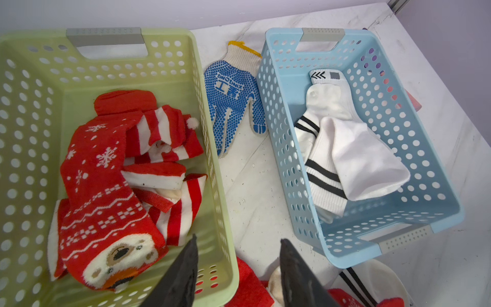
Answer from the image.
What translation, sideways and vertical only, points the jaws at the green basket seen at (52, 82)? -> 26 cm to the left, 6 cm up
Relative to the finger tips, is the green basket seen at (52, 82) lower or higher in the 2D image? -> Higher
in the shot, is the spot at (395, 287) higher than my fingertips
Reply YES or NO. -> NO
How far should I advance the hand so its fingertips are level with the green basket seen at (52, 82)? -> Approx. 19 cm
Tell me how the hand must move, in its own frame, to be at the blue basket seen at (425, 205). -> 27 cm to the right, 9 cm down, 13 cm forward
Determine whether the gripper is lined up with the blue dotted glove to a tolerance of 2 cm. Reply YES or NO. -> NO
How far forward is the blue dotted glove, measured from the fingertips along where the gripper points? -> Approx. 25 cm
